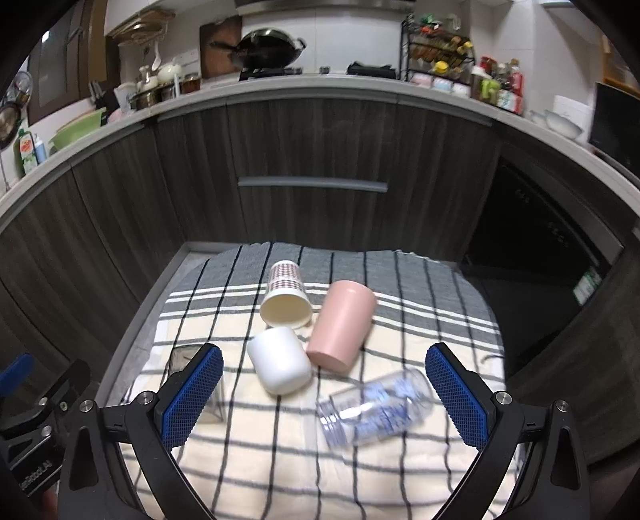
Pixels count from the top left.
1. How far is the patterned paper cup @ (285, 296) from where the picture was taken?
Approx. 324mm.
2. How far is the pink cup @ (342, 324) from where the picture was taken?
Approx. 300mm.
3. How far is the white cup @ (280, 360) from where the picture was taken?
Approx. 262mm.
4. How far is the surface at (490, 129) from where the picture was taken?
Approx. 616mm.
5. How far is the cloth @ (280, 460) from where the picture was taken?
Approx. 224mm.
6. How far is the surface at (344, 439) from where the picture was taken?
Approx. 211mm.
